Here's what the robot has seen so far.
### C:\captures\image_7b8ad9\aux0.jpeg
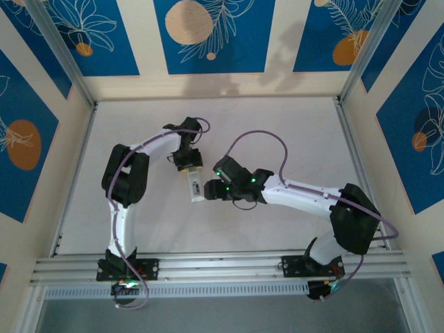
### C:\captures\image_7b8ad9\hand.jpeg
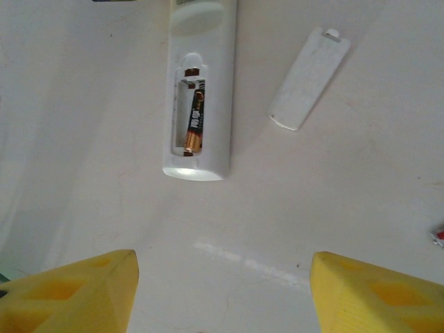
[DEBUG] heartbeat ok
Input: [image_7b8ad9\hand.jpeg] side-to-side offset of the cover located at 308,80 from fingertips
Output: right by 5.2 centimetres
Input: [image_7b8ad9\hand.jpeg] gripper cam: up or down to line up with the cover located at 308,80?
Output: up
